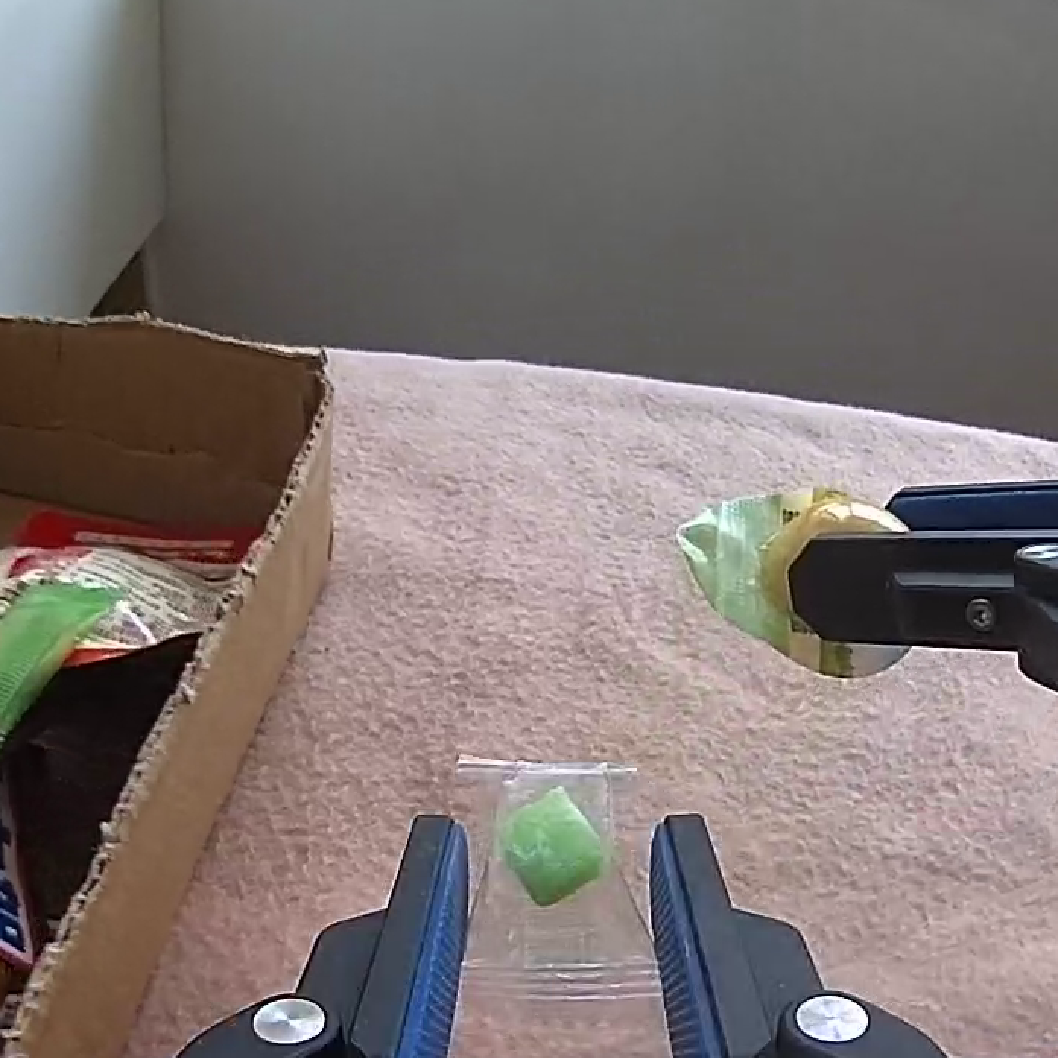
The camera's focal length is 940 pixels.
After spinning the image a full circle, would the small green sachet seen at column 15, row 680 lie right or left of centre? Return JSON.
Answer: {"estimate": "left"}
Coming at the green candy seen at column 555, row 847 from the same side as the small green sachet seen at column 15, row 680: is that the right or left in the camera image? Return JSON.
Answer: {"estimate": "left"}
